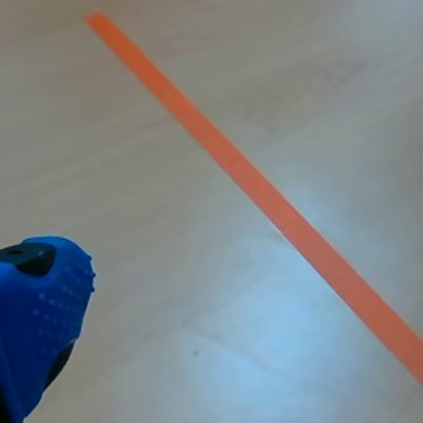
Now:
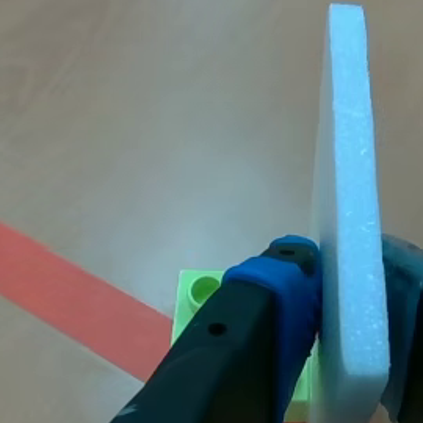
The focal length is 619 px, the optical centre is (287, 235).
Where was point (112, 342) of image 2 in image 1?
[292, 234]
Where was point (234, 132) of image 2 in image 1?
[376, 166]
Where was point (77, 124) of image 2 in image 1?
[301, 134]
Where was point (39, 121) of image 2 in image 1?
[283, 125]
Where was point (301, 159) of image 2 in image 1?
[404, 190]
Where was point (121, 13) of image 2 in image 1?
[339, 82]
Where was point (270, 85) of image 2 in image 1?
[403, 149]
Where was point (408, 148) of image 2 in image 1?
out of view
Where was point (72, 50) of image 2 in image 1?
[308, 94]
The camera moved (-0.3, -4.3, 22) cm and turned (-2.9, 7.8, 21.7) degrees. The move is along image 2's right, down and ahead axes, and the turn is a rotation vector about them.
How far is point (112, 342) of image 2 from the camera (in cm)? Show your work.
Match in image 1: (292, 234)
Lens distortion: small
Without the rotation = (292, 234) rotated by (2.9, -7.8, -21.7) degrees = (203, 217)
Parallax in y = 217 − 342 = -125 px
Pixels from centre = 217 − 235 = -18 px
Depth = (focal length × move down − pixels from centre × move ahead) ÷ parallax = (619 × (-4.3) − (-18) × 22) ÷ (-125) = (-2661.7 − (-396)) ÷ (-125) = -2265.7 ÷ (-125) = 18.1 cm
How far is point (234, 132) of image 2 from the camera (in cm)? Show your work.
Match in image 1: (376, 166)
Lens distortion: small
Without the rotation = (376, 166) rotated by (2.9, -7.8, -21.7) degrees = (256, 123)
Parallax in x = 256 − 234 = 22 px
Pixels from centre = 256 − 287 = -31 px
Depth = (focal length × move right − pixels from centre × move ahead) ÷ parallax = (619 × (-0.3) − (-31) × 22) ÷ 22 = (-185.7 − (-682)) ÷ 22 = 496.3 ÷ 22 = 22.6 cm
